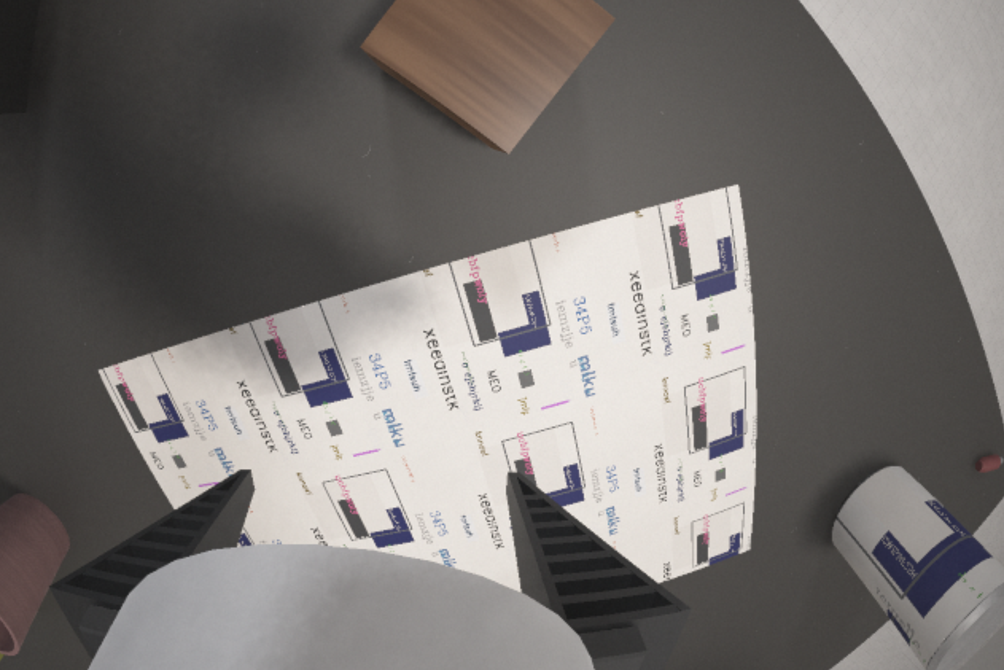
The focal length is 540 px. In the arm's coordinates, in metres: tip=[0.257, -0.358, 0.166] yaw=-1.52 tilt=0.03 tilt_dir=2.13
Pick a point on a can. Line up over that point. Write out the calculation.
Can: pixel (922, 567)
Where the gripper would land: (403, 335)
Error right in the image ≈ 0.260 m
Error up in the image ≈ -0.101 m
Image right, in the arm's axes = (cos(yaw), sin(yaw)) = (cos(-1.52), sin(-1.52)) = (0.051, -0.999)
Image up, in the arm's axes = (-sin(yaw), cos(yaw)) = (0.999, 0.051)
Move = error right * image right + error up * image up = 0.260 * (0.051, -0.999) + (-0.101) * (0.999, 0.051) = (-0.088, -0.265) m
Target = tip + move = (0.257, -0.358) + (-0.088, -0.265) = (0.169, -0.623) m
Distance to move = sqrt((-0.088)^2 + (-0.265)^2) = 0.279 m
Lined up before the move (within 0.02 m)? 0.279 >= 0.02, so no
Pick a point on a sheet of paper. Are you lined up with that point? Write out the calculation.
Sheet of paper: pixel (482, 393)
Where the gripper would land: (403, 335)
Error right in the image ≈ 0.032 m
Error up in the image ≈ -0.026 m
Image right, in the arm's axes = (cos(yaw), sin(yaw)) = (cos(-1.52), sin(-1.52)) = (0.051, -0.999)
Image up, in the arm's axes = (-sin(yaw), cos(yaw)) = (0.999, 0.051)
Move = error right * image right + error up * image up = 0.032 * (0.051, -0.999) + (-0.026) * (0.999, 0.051) = (-0.024, -0.033) m
Target = tip + move = (0.257, -0.358) + (-0.024, -0.033) = (0.233, -0.391) m
Distance to move = sqrt((-0.024)^2 + (-0.033)^2) = 0.041 m
Lined up (within 0.02 m)? 0.041 >= 0.02, so no
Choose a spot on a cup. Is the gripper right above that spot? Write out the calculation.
Cup: pixel (0, 572)
Where the gripper would land: (403, 335)
Error right in the image ≈ -0.216 m
Error up in the image ≈ -0.114 m
Image right, in the arm's axes = (cos(yaw), sin(yaw)) = (cos(-1.52), sin(-1.52)) = (0.051, -0.999)
Image up, in the arm's axes = (-sin(yaw), cos(yaw)) = (0.999, 0.051)
Move = error right * image right + error up * image up = -0.216 * (0.051, -0.999) + (-0.114) * (0.999, 0.051) = (-0.125, 0.210) m
Target = tip + move = (0.257, -0.358) + (-0.125, 0.210) = (0.132, -0.148) m
Distance to move = sqrt((-0.125)^2 + 0.210^2) = 0.244 m
Lined up (within 0.02 m)? 0.244 >= 0.02, so no
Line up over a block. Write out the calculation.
Block: pixel (487, 34)
Where the gripper would land: (403, 335)
Error right in the image ≈ 0.027 m
Error up in the image ≈ 0.106 m
Image right, in the arm's axes = (cos(yaw), sin(yaw)) = (cos(-1.52), sin(-1.52)) = (0.051, -0.999)
Image up, in the arm's axes = (-sin(yaw), cos(yaw)) = (0.999, 0.051)
Move = error right * image right + error up * image up = 0.027 * (0.051, -0.999) + 0.106 * (0.999, 0.051) = (0.107, -0.022) m
Target = tip + move = (0.257, -0.358) + (0.107, -0.022) = (0.364, -0.380) m
Distance to move = sqrt(0.107^2 + (-0.022)^2) = 0.109 m
Lined up before the move (within 0.02 m)? 0.109 >= 0.02, so no
